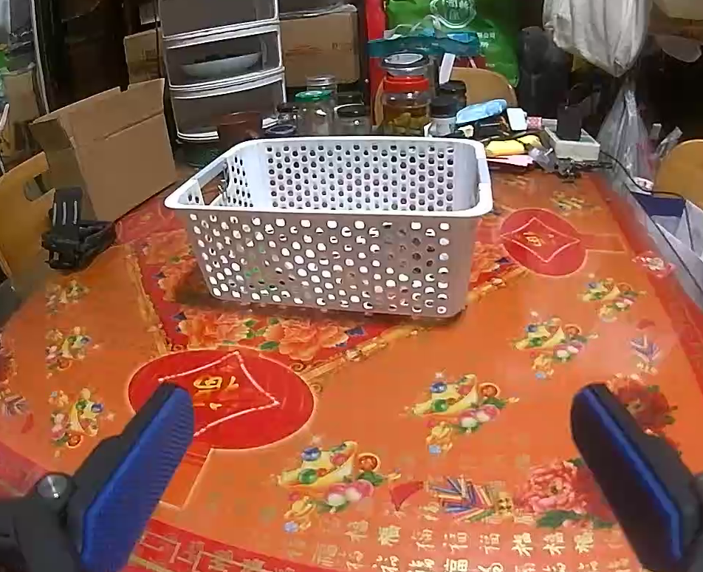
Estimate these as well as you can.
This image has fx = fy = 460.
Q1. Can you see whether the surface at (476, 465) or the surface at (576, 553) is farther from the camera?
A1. The surface at (476, 465).

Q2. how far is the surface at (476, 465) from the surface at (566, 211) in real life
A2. Roughly 44.2 cm.

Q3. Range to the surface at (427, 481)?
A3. Roughly 29.2 cm.

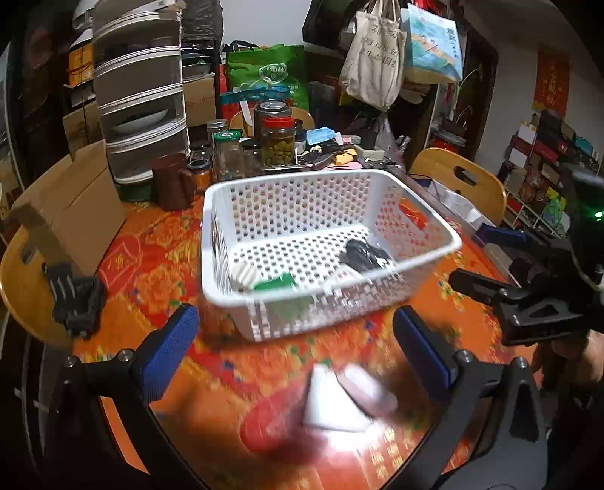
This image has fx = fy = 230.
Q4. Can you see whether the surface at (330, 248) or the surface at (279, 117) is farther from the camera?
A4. The surface at (279, 117).

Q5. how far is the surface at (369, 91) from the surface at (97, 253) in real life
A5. Roughly 96.5 cm.

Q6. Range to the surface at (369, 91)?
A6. Roughly 72.0 cm.

